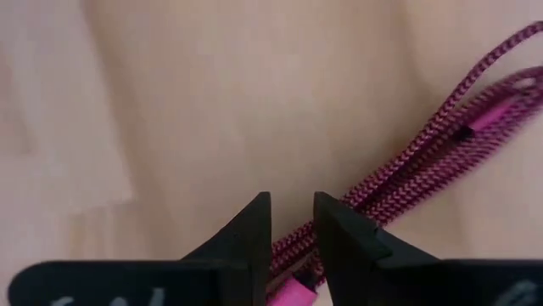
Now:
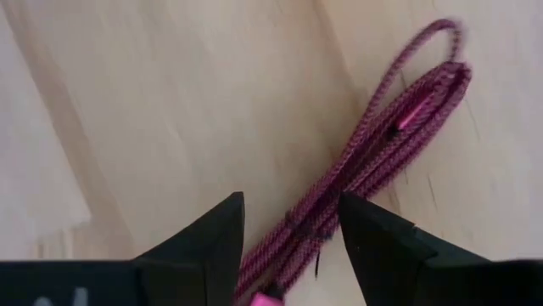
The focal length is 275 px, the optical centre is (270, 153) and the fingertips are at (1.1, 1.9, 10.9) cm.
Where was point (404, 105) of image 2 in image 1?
[481, 107]
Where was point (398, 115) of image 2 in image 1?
[473, 116]
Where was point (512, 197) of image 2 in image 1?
out of view
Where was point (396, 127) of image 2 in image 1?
[470, 127]
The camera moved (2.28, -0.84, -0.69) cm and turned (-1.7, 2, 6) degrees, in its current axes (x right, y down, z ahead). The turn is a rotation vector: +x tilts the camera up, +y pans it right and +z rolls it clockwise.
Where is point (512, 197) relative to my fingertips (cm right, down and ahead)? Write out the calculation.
In image 1: out of view, so can't triangulate
Depth by eye ≈ 12.1 cm
Right of the camera ≈ 10.8 cm
Down from the camera ≈ 2.0 cm
Offset = (right, down, depth) − fingertips = (10.8, 2.0, 12.1) − (1.1, 1.9, 10.9) = (9.7, 0.1, 1.2) cm
Would closing now pinch that exact spot? no
